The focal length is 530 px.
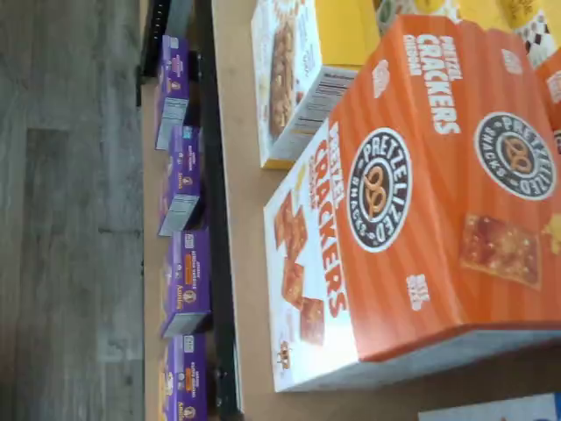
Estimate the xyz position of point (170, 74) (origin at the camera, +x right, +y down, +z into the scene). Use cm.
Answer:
(-21.5, -26.7, 97.1)

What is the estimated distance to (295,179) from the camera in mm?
350

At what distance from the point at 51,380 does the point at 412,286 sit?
93.5 centimetres

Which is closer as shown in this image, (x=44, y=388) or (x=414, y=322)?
(x=414, y=322)

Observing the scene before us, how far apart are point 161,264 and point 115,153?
305mm

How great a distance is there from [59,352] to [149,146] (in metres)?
0.455

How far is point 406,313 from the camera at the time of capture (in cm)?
21.5

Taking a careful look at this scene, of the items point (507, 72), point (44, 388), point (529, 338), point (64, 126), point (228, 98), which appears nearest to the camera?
point (529, 338)

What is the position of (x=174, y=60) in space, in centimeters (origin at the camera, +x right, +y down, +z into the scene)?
(-21.0, -29.7, 98.7)

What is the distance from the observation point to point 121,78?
4.188 feet

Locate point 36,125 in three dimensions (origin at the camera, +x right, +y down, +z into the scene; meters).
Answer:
(-0.547, -0.204, 1.158)

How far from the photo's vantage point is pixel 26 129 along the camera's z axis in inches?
45.17

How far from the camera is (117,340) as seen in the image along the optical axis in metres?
1.034

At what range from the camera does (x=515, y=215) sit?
0.682ft

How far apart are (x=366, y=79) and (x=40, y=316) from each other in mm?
935

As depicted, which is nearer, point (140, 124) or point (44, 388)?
point (44, 388)

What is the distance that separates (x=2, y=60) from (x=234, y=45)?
0.954 meters

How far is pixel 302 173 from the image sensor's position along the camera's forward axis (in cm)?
33.7

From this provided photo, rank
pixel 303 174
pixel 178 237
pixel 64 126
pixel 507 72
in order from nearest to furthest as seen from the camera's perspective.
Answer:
pixel 507 72 < pixel 303 174 < pixel 178 237 < pixel 64 126

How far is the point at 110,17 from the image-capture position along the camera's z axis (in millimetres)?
1340

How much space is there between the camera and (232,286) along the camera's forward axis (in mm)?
397

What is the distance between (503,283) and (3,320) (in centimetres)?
100.6

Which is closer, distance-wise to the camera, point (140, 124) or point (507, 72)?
point (507, 72)
